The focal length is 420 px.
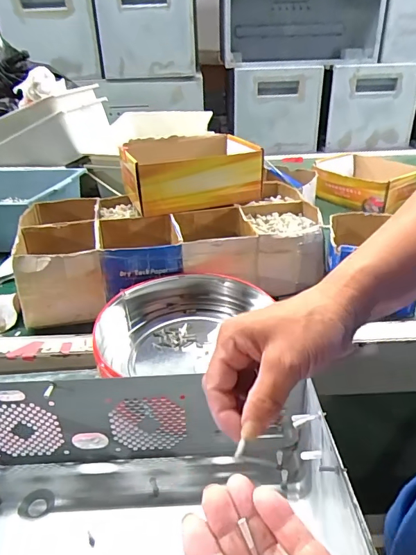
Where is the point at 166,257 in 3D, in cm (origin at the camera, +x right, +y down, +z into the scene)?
(-6.2, -3.0, 63.8)

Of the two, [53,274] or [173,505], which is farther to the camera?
[53,274]

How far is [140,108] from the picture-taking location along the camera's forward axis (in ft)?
4.866

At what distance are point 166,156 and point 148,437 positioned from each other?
589 millimetres

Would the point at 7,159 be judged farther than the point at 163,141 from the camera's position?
Yes

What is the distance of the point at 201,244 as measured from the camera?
63.9cm

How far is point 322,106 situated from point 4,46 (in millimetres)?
1040

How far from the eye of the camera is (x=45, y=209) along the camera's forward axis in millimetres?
822

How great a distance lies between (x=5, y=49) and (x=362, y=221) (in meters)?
1.012

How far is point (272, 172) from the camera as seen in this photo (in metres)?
1.041

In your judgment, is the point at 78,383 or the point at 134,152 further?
the point at 134,152

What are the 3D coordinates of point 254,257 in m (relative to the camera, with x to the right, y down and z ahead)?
(0.073, -0.032, 0.671)

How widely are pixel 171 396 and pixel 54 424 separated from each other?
12.2 cm

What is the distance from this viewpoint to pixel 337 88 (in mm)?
1500

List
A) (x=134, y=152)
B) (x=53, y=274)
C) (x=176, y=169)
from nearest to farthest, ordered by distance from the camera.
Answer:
1. (x=53, y=274)
2. (x=176, y=169)
3. (x=134, y=152)

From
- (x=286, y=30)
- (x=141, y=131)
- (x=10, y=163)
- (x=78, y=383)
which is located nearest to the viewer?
(x=78, y=383)

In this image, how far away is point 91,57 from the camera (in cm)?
142.9

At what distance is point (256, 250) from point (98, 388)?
356mm

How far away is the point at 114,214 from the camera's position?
0.806 metres

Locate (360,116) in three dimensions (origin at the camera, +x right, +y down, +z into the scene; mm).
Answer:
(558, -586, 1547)

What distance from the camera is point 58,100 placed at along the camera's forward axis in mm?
1013

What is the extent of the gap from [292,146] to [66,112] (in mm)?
883

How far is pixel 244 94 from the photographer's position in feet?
4.930
